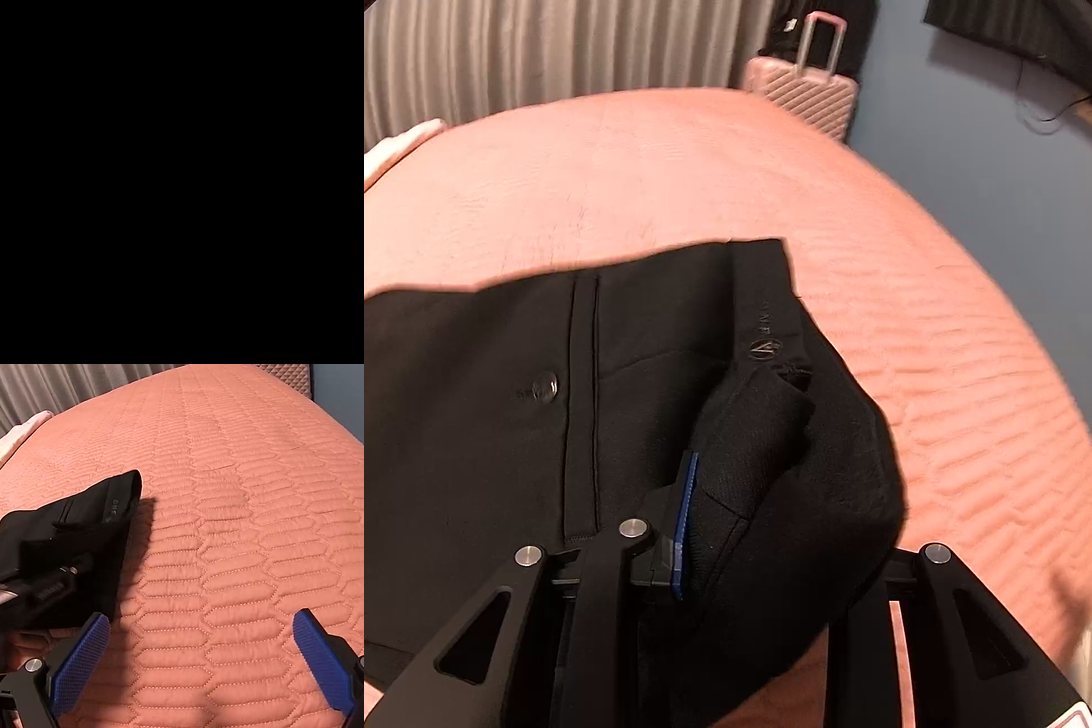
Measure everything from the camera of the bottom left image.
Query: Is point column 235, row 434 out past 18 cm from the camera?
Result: Yes
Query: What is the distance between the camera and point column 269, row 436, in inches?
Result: 15.9 in
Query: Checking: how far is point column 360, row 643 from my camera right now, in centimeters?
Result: 16.5 cm
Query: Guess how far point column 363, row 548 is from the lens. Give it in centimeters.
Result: 22.3 cm
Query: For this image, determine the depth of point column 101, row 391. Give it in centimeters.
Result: 153.6 cm
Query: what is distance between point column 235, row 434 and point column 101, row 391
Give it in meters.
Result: 1.607 m
